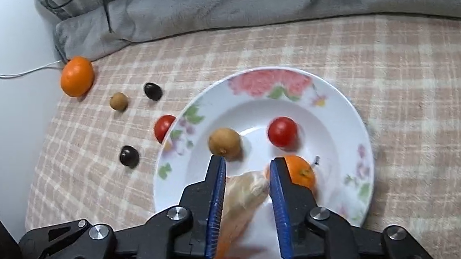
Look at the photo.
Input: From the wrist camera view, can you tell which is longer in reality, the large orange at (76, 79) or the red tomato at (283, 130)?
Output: The large orange.
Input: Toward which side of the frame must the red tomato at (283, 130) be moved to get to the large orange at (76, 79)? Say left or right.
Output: Left.
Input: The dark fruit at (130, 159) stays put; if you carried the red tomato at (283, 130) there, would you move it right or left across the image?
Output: Left.
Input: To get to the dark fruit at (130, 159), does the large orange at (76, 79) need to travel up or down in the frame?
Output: Down.
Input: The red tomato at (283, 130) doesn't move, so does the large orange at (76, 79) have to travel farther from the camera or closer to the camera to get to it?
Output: Closer.
